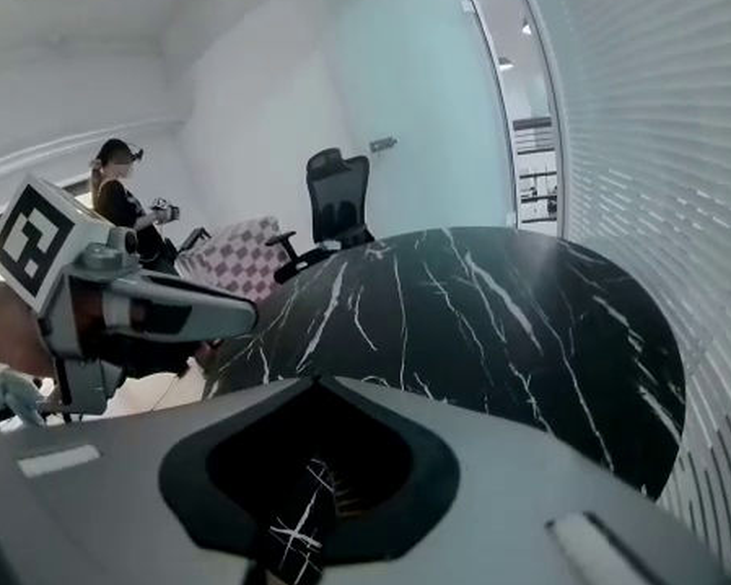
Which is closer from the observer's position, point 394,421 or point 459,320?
point 394,421

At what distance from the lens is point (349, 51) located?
1.305 meters

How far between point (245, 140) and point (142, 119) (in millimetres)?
1283

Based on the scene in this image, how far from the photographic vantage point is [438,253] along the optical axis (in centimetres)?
60.1

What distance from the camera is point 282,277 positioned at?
1.540 metres

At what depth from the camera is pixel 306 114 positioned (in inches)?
65.70

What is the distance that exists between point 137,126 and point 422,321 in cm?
320.2

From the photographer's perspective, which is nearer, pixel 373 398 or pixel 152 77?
pixel 373 398

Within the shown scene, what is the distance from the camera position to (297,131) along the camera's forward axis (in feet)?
5.795

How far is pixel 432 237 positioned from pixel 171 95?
11.867ft

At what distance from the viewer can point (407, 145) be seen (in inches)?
62.72

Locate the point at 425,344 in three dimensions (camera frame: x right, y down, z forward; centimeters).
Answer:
(8.7, 7.6, 36.1)

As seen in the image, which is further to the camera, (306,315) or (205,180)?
(205,180)

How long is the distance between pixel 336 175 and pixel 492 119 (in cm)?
113.5

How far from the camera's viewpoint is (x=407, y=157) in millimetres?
1639

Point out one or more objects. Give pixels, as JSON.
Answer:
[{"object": "person", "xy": [119, 197]}]

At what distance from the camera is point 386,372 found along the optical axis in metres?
0.334

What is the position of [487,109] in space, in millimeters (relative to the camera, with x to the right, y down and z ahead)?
(855, -1152, 1320)
